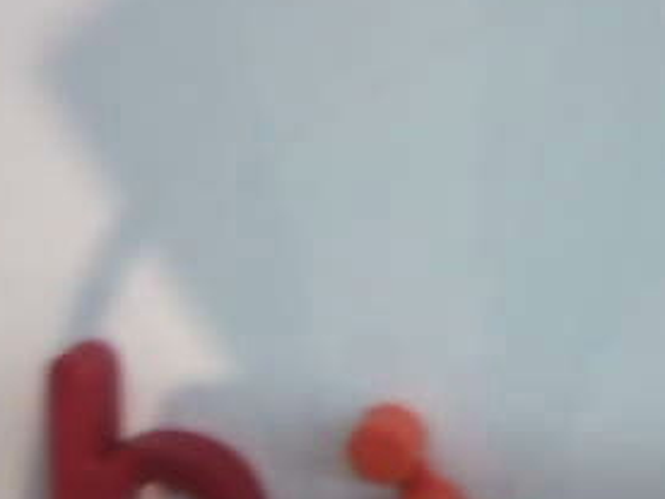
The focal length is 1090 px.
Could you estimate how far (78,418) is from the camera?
0.397ft

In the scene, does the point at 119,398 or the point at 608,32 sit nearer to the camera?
the point at 608,32

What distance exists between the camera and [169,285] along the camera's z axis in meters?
0.117

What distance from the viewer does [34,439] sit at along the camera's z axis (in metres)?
0.127

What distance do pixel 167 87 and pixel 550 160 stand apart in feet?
0.123

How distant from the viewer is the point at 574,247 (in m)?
0.104

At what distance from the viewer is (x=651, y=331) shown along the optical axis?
0.339ft

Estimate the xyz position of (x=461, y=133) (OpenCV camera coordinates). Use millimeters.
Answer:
(12, -11, 105)

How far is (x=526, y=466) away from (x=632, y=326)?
19 mm

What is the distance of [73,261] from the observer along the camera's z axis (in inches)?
4.72

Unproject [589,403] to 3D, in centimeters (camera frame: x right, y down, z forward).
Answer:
(2.5, 1.5, 10.7)

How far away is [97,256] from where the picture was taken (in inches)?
4.69

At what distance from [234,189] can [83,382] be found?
0.027 meters

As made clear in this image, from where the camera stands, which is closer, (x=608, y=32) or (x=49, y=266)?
(x=608, y=32)

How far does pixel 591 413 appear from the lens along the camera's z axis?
107 millimetres

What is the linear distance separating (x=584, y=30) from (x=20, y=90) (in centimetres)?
5.6

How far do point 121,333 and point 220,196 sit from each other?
0.019m

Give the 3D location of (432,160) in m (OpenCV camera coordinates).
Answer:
(0.010, -0.009, 0.106)

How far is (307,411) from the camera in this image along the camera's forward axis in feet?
0.382

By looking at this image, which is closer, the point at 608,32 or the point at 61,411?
the point at 608,32
